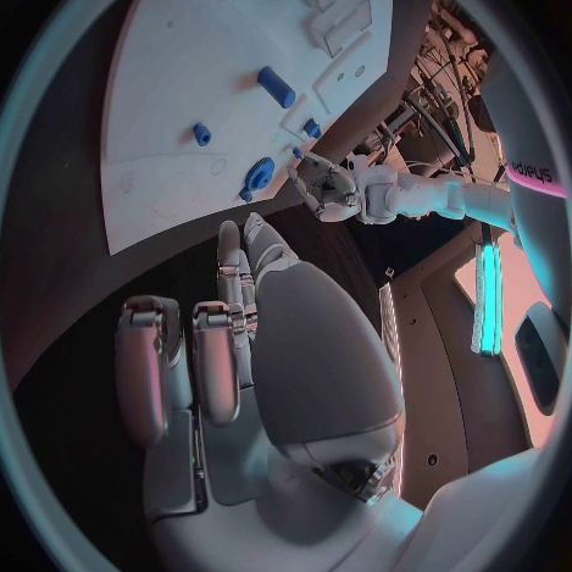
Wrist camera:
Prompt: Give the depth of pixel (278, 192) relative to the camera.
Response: around 46.2 centimeters

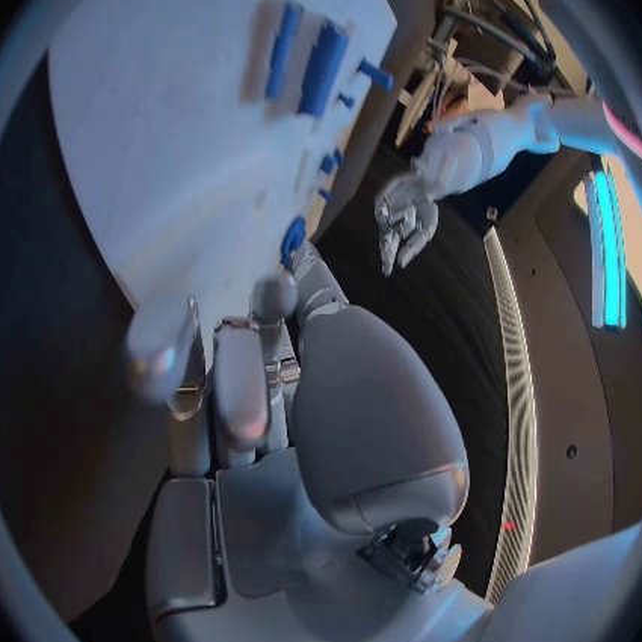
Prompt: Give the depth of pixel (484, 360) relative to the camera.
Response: around 125.1 centimeters

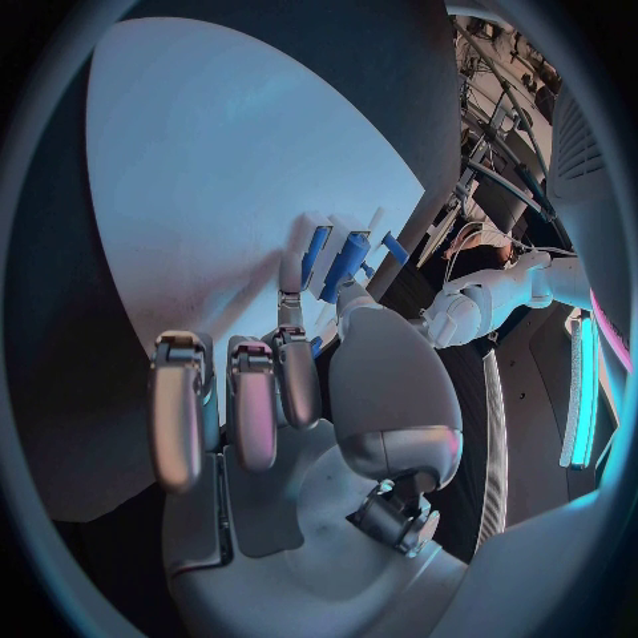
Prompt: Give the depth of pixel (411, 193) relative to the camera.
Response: around 22.6 centimeters

